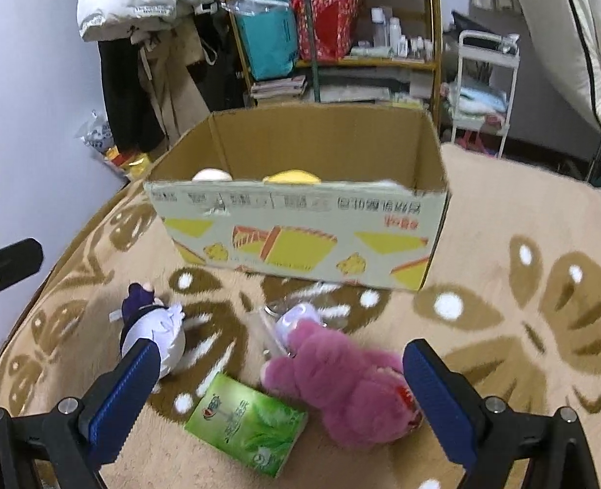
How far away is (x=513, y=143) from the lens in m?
1.10

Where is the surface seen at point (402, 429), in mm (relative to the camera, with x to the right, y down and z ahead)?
(68, 117, 159)

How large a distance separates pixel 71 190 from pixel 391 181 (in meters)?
1.19

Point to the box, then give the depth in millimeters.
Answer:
[303,229], 228 millimeters

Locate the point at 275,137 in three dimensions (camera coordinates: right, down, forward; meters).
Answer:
(-0.027, -0.123, 0.332)

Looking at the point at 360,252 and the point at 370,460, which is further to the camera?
the point at 360,252

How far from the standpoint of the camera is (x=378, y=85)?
3.177 ft

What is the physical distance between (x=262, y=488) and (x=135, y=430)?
0.12m

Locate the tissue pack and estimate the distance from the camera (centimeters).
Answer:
[247,422], 17.6 centimeters

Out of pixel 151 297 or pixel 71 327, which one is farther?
pixel 71 327

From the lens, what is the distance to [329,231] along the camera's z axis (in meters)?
0.23

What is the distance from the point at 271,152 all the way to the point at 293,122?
5.1cm

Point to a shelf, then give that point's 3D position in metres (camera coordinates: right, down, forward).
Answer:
(372,63), at (0.249, -0.605, 0.854)

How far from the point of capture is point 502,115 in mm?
705

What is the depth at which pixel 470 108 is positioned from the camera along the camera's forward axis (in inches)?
29.15

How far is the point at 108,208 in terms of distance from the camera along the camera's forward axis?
0.49 m

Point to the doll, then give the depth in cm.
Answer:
(154, 326), 21.0 cm

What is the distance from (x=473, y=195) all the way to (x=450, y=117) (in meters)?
0.62

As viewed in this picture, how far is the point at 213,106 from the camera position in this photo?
1078mm

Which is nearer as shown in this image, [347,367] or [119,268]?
[347,367]

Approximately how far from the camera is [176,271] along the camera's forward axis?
30.7 cm

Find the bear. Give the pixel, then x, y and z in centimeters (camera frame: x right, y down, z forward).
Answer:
(347, 396), at (3.1, 9.7, 17.5)
